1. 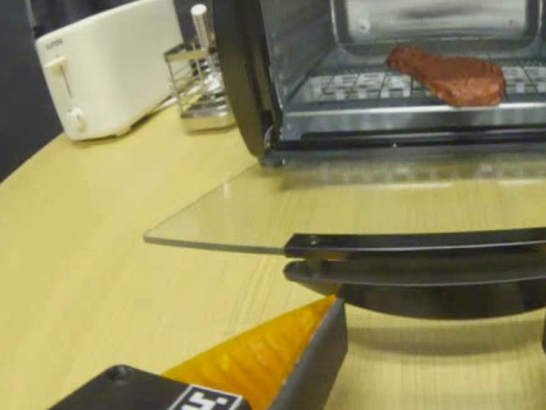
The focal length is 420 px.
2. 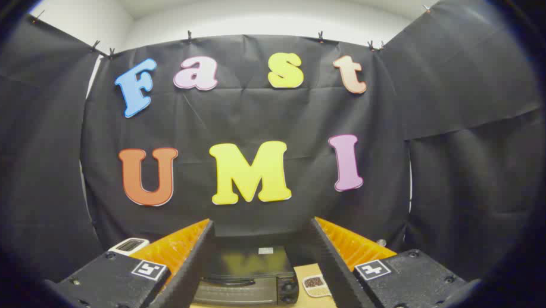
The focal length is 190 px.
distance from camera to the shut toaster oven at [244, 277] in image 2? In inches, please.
16.2 inches from the camera.
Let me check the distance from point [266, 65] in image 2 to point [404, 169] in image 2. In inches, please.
It's about 39.9 inches.
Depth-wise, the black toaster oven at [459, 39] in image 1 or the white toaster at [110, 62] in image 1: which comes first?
The black toaster oven sits closer.
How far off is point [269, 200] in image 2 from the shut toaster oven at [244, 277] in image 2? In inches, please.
Roughly 16.9 inches.
